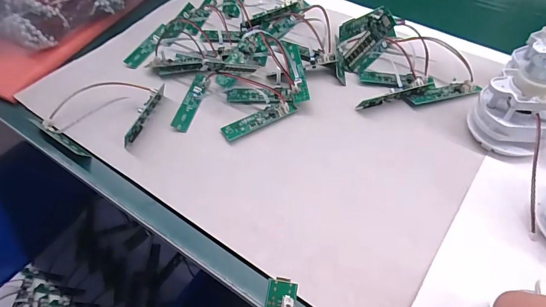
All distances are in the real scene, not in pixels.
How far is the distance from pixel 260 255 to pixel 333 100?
0.623 ft

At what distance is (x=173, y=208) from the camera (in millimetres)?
299

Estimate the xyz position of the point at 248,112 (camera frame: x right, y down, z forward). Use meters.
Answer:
(-0.026, -0.044, 0.371)

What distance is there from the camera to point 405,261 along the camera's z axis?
261 mm

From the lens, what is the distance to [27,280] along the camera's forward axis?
0.642 metres

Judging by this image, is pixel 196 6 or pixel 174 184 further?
pixel 196 6

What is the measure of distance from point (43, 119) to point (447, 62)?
442mm

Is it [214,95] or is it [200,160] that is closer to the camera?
[200,160]

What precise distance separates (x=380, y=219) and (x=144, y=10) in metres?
0.458

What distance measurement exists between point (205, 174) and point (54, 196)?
0.507 m

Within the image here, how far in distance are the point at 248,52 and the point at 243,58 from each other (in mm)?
11

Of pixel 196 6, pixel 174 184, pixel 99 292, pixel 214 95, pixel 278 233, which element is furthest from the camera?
pixel 99 292

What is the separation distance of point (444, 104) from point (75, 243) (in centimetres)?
70.0

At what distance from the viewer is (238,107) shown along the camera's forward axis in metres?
0.378

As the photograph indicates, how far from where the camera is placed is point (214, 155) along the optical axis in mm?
340

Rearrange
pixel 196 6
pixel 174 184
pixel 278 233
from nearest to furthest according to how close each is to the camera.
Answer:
pixel 278 233 < pixel 174 184 < pixel 196 6

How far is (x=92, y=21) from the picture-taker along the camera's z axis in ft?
1.603

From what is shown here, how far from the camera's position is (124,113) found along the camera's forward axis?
1.215ft

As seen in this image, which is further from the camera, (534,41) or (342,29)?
(342,29)

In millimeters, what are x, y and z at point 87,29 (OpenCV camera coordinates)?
(-261, -175, 484)

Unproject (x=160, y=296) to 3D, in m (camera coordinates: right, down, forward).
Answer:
(-0.201, 0.255, 0.614)

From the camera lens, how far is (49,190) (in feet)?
2.177

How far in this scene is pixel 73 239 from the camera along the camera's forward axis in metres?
0.692
